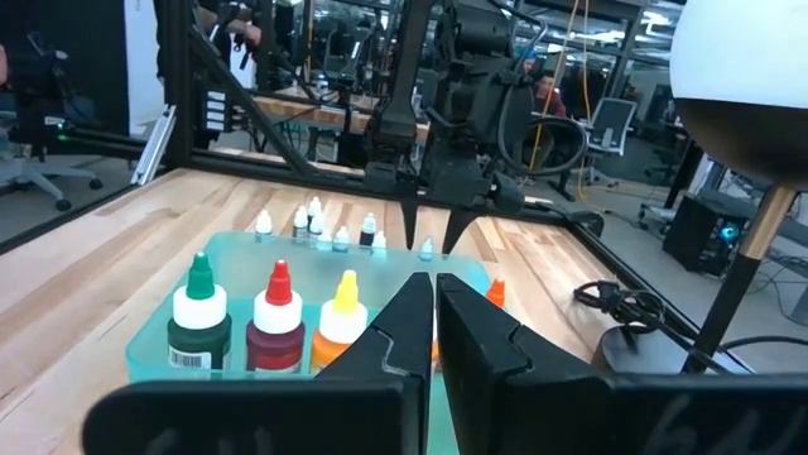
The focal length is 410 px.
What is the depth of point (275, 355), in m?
0.23
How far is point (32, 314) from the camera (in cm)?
33.5
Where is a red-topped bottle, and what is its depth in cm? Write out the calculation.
Location: (275, 329)
Edges: (254, 316), (301, 316)
Size in the image = 301 - 254 = 47 px
Physical size: about 2.6 cm
Depth = focal length * physical size / size in the image = 410 * 2.6 / 47 = 22.7 cm
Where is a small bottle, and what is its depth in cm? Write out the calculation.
Location: (344, 314)
Edges: (310, 367), (357, 296)
Size in the image = sqrt((357 - 310)^2 + (367 - 296)^2) = 85 px
Physical size: about 5.1 cm
Depth = focal length * physical size / size in the image = 410 * 5.1 / 85 = 24.6 cm
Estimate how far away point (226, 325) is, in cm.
24.1
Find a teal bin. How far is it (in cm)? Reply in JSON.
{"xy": [245, 253], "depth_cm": 37.8}
